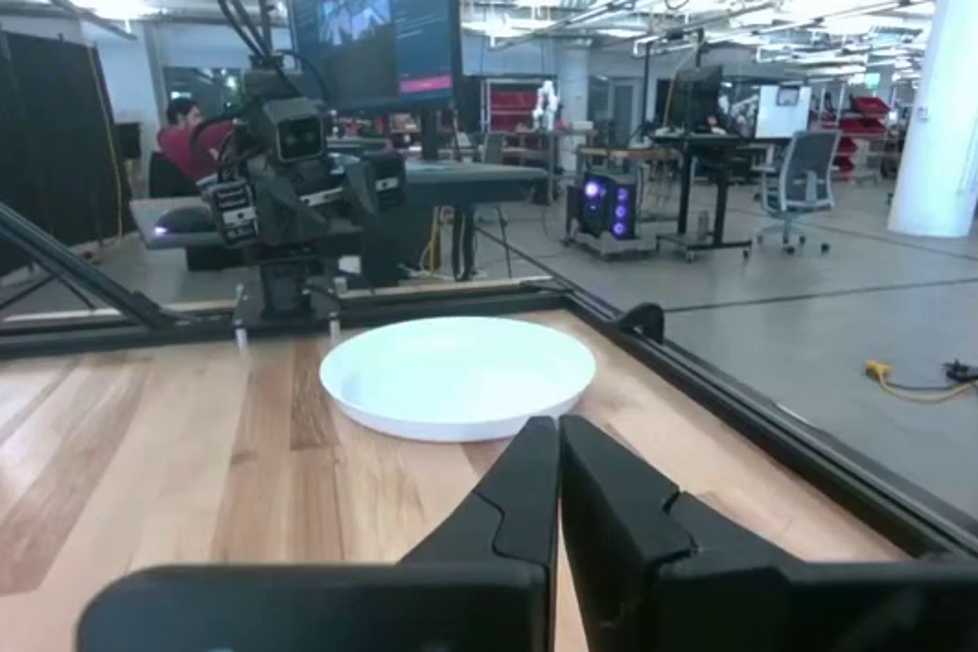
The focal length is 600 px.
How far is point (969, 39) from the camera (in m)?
4.198
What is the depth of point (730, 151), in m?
4.303
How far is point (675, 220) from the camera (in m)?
5.019
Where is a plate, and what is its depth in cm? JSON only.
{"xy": [442, 378], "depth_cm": 60.6}
